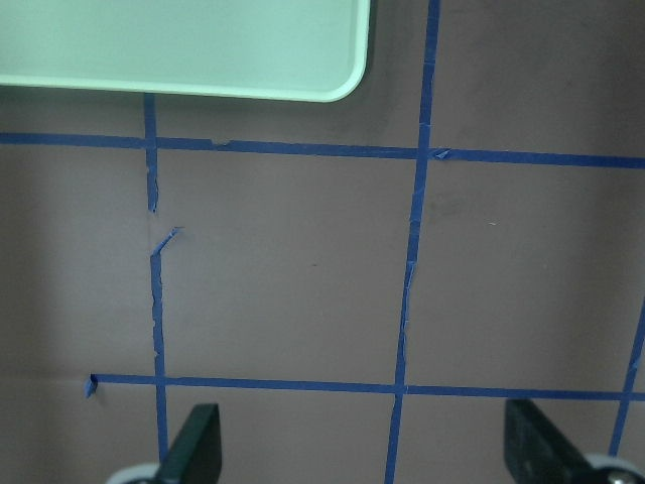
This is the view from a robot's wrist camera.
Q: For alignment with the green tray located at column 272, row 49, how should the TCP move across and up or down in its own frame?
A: 0.059 m left / 0.197 m up
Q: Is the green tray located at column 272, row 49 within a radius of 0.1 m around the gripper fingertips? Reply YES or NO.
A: NO
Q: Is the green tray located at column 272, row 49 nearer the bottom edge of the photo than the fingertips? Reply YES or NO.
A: NO
